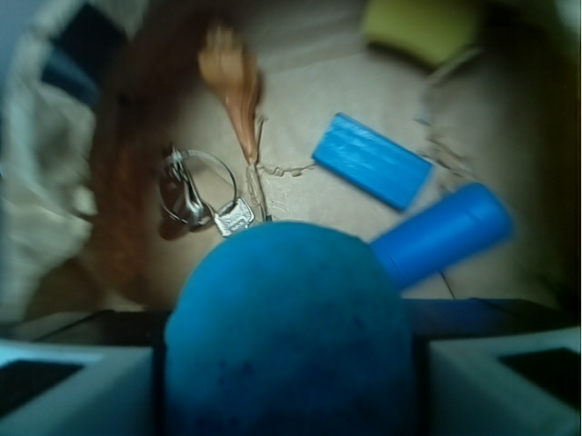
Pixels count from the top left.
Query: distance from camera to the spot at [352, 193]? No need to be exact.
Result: 18 centimeters.
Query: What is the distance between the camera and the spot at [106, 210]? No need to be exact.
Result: 20 centimeters.
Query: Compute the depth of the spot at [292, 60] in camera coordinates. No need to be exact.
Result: 19 centimeters.
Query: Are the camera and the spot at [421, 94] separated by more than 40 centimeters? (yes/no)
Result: No.
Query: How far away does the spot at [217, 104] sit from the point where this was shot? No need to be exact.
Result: 20 centimeters.
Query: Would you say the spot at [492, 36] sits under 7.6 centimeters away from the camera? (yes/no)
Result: No.
